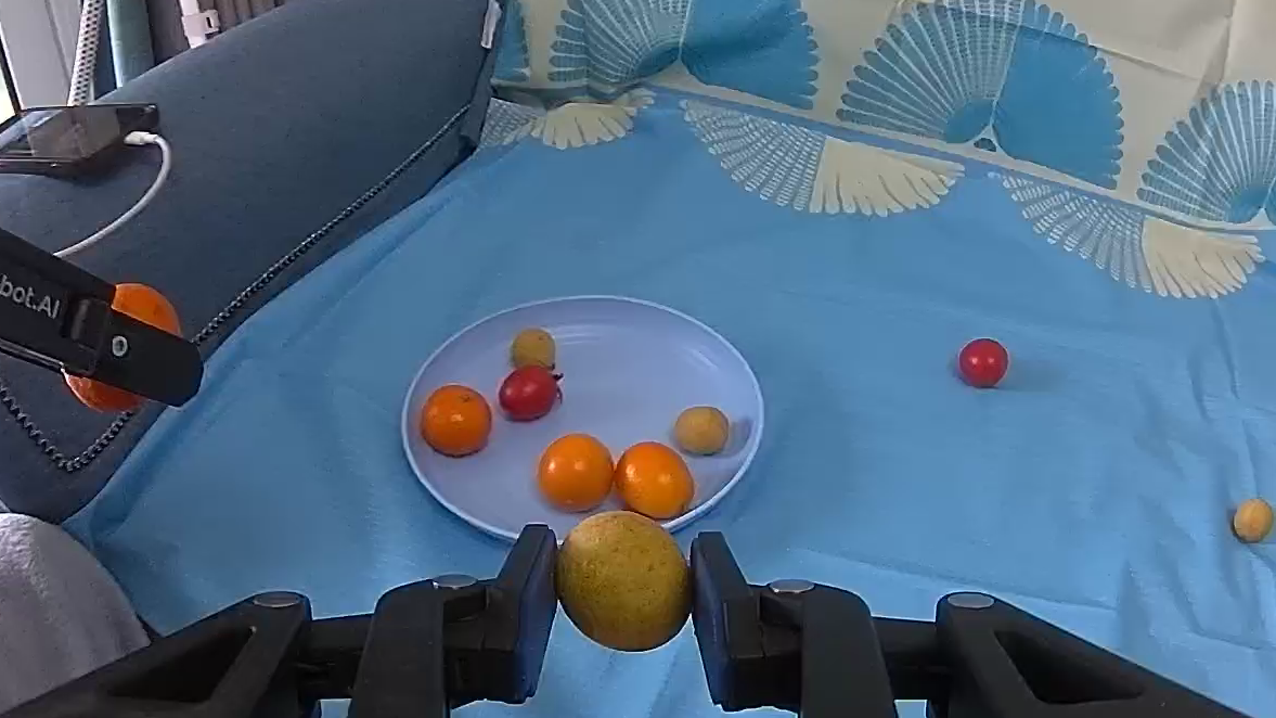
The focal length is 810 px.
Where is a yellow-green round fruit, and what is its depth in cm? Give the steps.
Position in the image: (619, 568)
Edges: (623, 511), (623, 650)
Size in pixels = 650 − 511 = 139 px
True size ≈ 2.3 cm
Distance = focal length × true size / size in pixels = 810 × 2.3 / 139 = 13.4 cm
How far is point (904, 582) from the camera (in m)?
0.368
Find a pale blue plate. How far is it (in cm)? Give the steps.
Position in the image: (636, 362)
Edges: (403, 427), (763, 405)
Size in pixels = √((763 − 403)² + (427 − 405)²) = 361 px
True size ≈ 19.8 cm
Distance = focal length × true size / size in pixels = 810 × 19.8 / 361 = 44.4 cm
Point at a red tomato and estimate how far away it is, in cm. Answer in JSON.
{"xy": [528, 392], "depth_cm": 44.7}
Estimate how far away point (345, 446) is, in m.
0.433
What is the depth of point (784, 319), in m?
0.532
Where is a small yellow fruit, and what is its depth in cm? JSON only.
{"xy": [703, 432], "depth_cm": 42.8}
